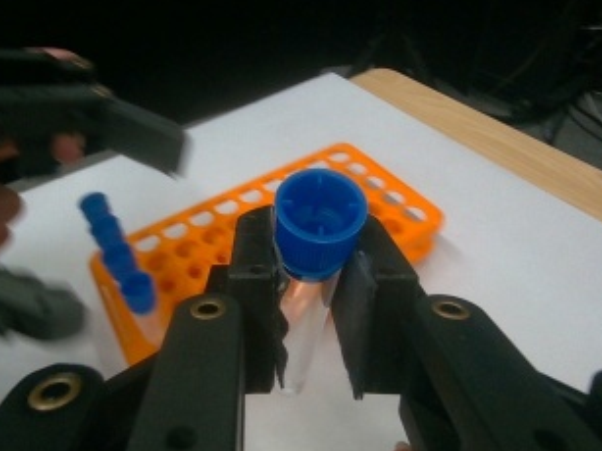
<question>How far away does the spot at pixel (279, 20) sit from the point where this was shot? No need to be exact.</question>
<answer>124 cm.</answer>
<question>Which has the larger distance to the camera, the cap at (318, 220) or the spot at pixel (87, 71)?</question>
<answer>The spot at pixel (87, 71).</answer>
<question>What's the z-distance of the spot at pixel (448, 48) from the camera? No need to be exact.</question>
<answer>146 cm.</answer>
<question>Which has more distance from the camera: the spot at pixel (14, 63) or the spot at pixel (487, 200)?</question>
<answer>The spot at pixel (487, 200).</answer>
